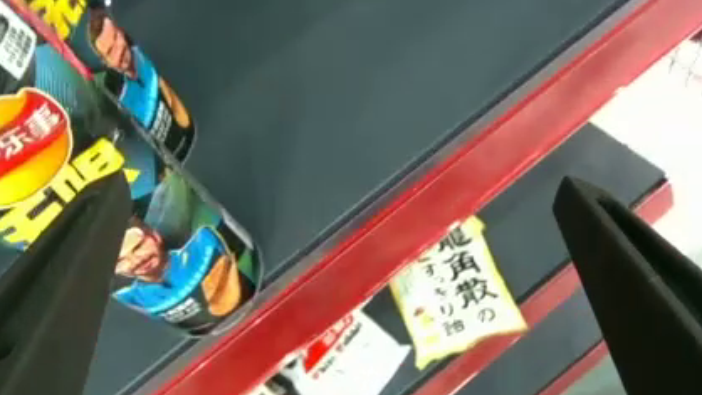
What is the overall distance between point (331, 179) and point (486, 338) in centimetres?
40.9

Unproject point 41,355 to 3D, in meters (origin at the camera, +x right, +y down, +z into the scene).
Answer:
(-0.046, 0.024, 0.078)

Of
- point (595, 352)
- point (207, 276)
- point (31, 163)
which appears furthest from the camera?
point (595, 352)

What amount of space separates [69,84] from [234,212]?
0.532ft

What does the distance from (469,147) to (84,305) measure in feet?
0.792

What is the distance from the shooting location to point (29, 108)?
15.0cm

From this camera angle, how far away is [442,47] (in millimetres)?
334

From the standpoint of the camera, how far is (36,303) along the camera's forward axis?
83mm

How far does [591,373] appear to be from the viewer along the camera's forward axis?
1.078m

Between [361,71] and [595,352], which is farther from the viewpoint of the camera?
[595,352]

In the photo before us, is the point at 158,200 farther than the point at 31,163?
Yes

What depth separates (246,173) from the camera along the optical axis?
1.082 ft

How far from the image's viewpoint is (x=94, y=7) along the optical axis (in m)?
0.274

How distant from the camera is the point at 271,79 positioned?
0.362 m

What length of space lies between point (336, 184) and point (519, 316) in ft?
1.366

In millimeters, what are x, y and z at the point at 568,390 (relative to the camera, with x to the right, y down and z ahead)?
(412, 370, 1072)

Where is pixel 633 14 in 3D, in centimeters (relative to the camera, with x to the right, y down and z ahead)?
(15.2, -9.9, 31.6)

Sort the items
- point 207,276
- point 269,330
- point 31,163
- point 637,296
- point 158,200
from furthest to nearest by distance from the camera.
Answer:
1. point 269,330
2. point 207,276
3. point 158,200
4. point 31,163
5. point 637,296

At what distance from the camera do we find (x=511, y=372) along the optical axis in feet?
3.264

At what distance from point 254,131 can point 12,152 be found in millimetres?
197

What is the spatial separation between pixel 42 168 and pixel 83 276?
84mm

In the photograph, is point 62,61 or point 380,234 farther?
point 380,234

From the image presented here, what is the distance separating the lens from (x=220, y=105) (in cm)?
36.4
